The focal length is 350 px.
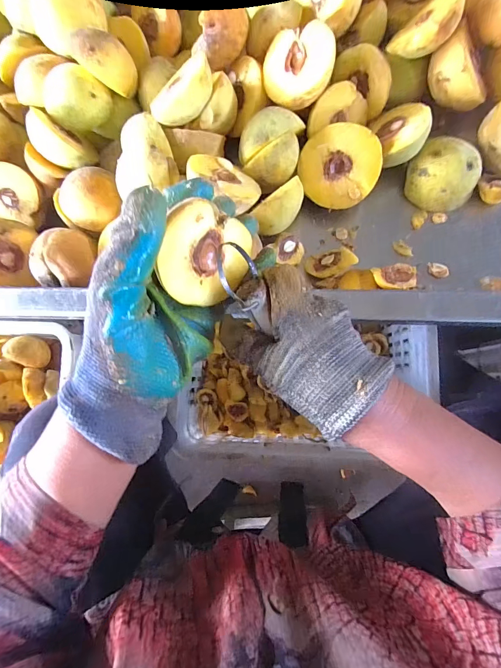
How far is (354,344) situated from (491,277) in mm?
213

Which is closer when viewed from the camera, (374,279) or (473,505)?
(473,505)

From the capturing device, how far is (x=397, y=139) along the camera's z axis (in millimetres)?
314

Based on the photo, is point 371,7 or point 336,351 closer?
point 336,351

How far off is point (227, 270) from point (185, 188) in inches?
2.24

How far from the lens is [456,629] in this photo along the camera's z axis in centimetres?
21.6

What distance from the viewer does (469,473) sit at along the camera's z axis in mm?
201

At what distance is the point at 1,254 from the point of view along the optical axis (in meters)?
0.340

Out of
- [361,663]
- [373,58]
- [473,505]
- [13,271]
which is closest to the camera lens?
[361,663]

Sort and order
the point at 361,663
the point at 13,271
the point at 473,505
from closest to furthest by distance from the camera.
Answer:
the point at 361,663 < the point at 473,505 < the point at 13,271

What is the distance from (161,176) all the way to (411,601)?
378 millimetres

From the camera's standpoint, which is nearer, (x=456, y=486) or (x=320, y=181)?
(x=456, y=486)

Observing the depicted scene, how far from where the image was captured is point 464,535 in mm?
220

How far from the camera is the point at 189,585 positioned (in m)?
0.247

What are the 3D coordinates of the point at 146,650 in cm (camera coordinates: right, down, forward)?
(-5.4, 16.4, 18.0)

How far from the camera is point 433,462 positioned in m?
0.203

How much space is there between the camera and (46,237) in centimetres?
31.6

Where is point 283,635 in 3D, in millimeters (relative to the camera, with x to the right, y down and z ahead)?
(20, 180, 207)

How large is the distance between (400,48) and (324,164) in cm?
11.9

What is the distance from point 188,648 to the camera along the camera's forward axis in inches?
7.71

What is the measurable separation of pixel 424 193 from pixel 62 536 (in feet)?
1.311

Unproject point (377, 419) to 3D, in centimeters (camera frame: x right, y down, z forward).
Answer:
(7.4, 5.0, 20.2)

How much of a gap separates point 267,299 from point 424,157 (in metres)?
0.236
